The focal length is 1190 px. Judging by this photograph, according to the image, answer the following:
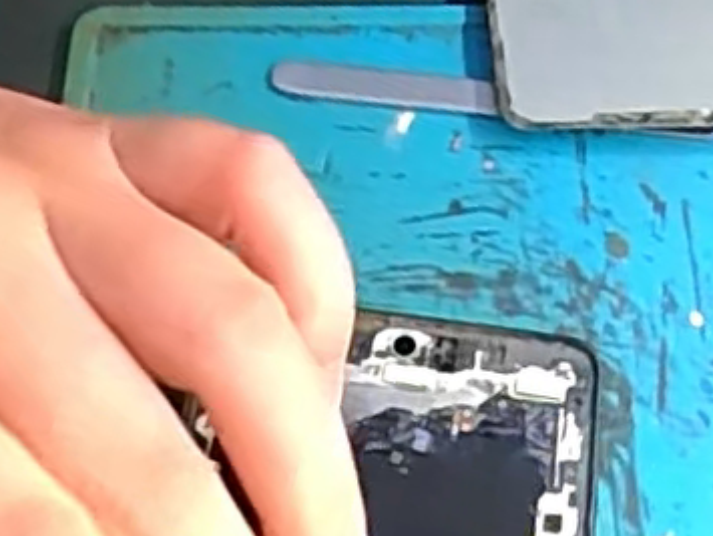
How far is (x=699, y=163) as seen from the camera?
252 millimetres

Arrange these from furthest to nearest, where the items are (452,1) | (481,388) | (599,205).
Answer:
(452,1) > (599,205) > (481,388)

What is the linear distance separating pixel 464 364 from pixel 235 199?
0.208 ft

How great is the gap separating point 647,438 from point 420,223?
0.063 metres

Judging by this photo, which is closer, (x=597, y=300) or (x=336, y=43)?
(x=597, y=300)

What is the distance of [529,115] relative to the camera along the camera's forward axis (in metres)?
0.253

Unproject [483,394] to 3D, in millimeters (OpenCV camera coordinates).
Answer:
(24, 23, 224)

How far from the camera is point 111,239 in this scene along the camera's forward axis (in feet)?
0.593

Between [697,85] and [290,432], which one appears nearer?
[290,432]

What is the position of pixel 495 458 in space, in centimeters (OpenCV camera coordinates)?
(2.6, 3.5, 22.0)

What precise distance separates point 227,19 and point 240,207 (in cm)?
9.6

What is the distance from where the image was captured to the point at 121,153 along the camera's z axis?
0.644ft

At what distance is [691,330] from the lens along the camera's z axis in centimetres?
23.6

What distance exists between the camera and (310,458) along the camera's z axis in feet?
0.584

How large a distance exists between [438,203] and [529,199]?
0.019 metres

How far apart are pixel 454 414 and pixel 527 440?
0.046ft

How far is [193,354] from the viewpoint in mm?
173

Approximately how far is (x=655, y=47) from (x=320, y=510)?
0.134 meters

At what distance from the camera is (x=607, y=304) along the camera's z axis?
0.240 m

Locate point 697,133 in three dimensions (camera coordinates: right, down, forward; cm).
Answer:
(7.4, -2.9, 25.2)

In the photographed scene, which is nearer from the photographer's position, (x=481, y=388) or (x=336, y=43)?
(x=481, y=388)

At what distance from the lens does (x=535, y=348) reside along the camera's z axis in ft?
0.750

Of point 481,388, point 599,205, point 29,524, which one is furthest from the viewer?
point 599,205
